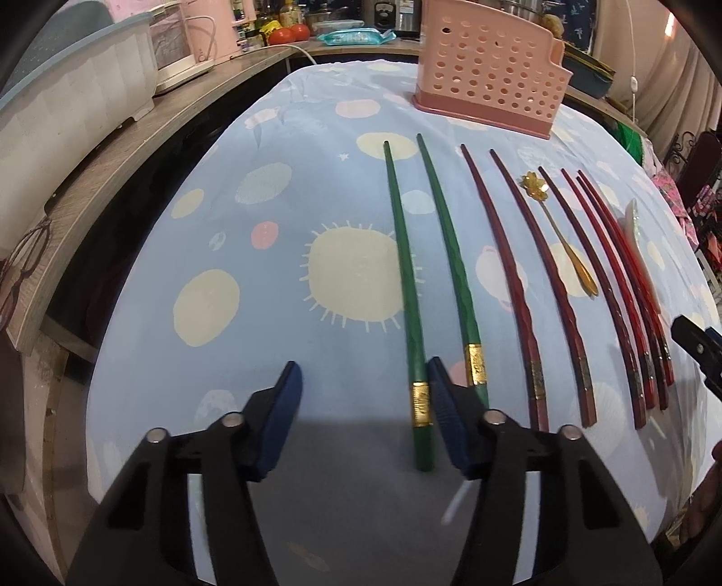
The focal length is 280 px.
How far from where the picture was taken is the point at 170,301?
14.2cm

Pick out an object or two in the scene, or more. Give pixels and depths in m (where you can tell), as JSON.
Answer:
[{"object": "wooden counter", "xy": [90, 180]}, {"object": "pink perforated holder", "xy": [491, 76], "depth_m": 0.209}, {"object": "white tub", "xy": [67, 117]}]

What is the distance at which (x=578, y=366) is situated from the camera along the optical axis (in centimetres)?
11.6

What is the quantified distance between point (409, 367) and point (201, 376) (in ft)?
0.339

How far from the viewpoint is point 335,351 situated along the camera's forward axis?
12.7cm

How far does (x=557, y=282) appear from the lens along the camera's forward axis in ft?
0.473

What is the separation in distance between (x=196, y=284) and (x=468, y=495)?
0.183 metres

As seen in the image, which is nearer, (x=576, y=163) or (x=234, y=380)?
(x=234, y=380)

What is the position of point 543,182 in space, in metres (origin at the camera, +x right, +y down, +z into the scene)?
(0.155, -0.093, 0.185)

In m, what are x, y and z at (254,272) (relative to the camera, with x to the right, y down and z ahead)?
(-0.061, -0.011, 0.150)

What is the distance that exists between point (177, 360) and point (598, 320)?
254mm

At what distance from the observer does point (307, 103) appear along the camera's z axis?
27.6cm

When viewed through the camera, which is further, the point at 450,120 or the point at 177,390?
the point at 450,120

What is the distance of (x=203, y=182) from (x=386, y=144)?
16.5 cm

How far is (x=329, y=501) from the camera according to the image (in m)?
0.092

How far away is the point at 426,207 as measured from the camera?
0.581 feet

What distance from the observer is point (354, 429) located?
10.9 centimetres

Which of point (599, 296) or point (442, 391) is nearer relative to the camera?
point (442, 391)
